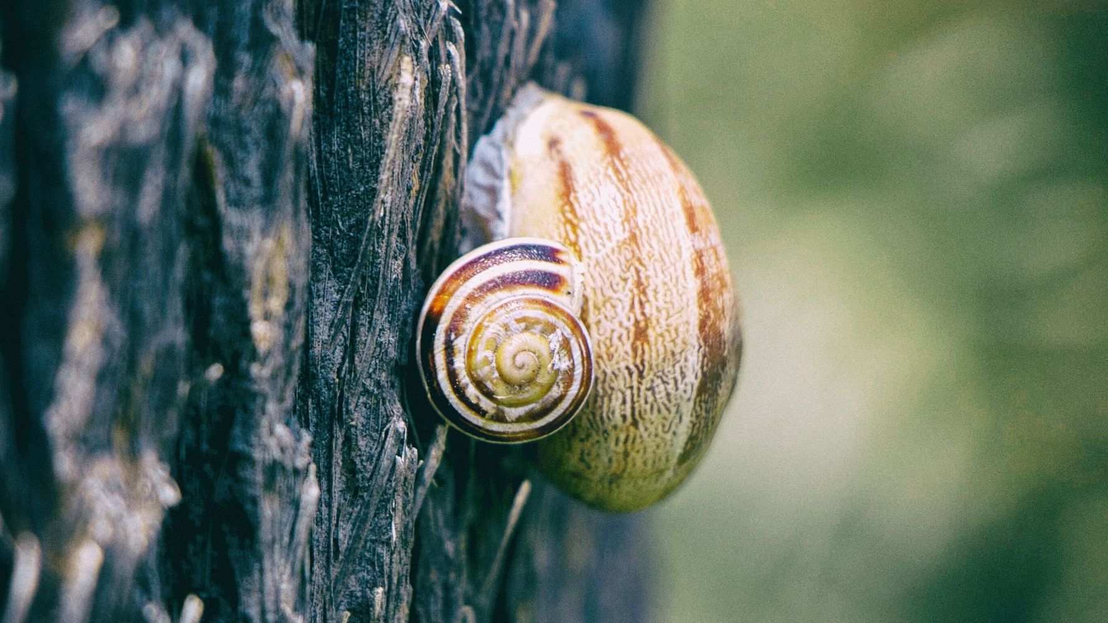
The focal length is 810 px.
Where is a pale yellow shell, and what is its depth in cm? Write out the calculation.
Location: (625, 289)
Edges: (562, 99), (675, 484)
Apparent span = √((675 − 562)² + (484 − 99)²) = 401 px
Physical span ≈ 2.5 cm
Depth = focal length × physical span ÷ apparent span = 810 × 2.5 ÷ 401 = 5.0 cm
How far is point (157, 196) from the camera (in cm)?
3.5
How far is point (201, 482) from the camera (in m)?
0.040
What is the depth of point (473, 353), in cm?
4.6
